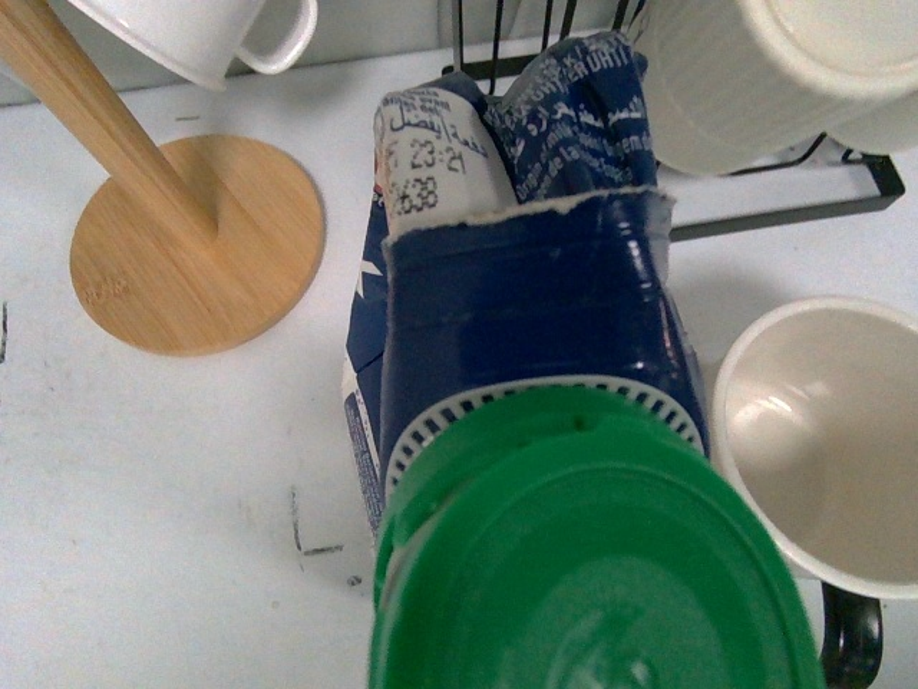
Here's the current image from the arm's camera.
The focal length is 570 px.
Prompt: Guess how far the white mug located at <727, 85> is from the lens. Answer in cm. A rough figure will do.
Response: 17cm

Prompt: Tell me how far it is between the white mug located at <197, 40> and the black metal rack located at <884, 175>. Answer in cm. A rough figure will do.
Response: 33cm

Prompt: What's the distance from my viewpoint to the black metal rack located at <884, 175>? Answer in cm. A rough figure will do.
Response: 30cm

